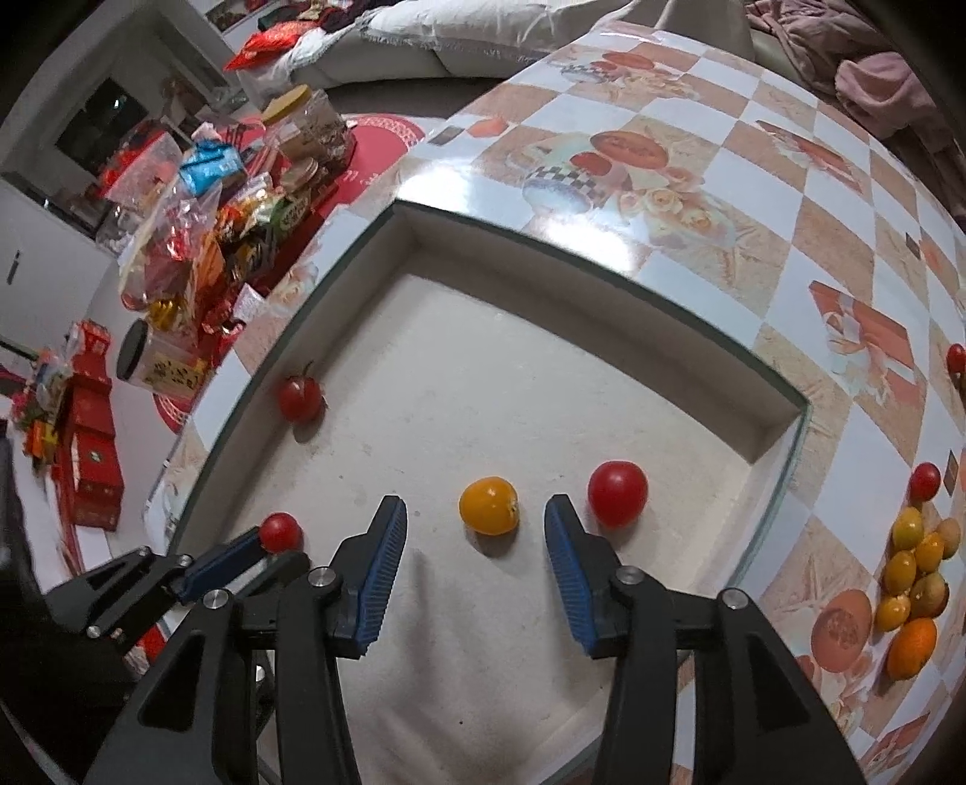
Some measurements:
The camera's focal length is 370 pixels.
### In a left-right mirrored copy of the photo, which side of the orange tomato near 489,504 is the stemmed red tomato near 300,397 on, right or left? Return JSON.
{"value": "right"}

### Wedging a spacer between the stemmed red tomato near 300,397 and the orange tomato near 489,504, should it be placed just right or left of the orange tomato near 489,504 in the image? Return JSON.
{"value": "left"}

